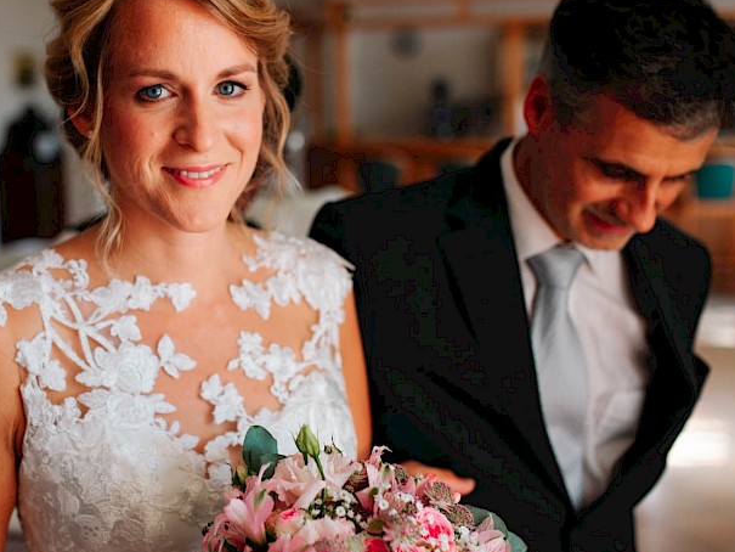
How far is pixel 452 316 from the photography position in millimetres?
1672

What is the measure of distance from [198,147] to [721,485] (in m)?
4.19

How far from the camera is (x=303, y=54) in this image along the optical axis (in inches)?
551

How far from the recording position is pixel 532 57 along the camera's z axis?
12.5m

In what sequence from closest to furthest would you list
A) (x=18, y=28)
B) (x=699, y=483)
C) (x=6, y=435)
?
(x=6, y=435)
(x=699, y=483)
(x=18, y=28)

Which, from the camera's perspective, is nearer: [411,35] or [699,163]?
[699,163]

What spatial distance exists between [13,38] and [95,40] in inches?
421

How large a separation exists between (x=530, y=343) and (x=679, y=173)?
353 mm

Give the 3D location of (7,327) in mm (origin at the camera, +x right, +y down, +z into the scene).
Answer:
(-490, 71, 1340)

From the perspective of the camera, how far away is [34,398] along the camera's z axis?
134 cm

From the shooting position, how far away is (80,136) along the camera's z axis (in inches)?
57.4

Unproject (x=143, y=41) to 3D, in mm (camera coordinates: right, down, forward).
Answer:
(-297, -311, 1313)

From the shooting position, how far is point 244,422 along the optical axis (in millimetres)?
1464

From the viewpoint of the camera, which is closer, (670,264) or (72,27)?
(72,27)

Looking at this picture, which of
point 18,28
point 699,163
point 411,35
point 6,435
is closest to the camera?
point 6,435

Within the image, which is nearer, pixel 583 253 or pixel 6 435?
pixel 6 435

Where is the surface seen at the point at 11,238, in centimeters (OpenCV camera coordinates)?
(-409, -42, 1128)

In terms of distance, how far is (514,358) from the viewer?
5.45 feet

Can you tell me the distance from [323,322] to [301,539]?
2.16ft

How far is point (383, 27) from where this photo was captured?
11.1 metres

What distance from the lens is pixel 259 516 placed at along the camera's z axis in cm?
101

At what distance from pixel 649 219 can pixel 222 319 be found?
0.67 meters

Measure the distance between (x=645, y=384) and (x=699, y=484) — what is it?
3277mm
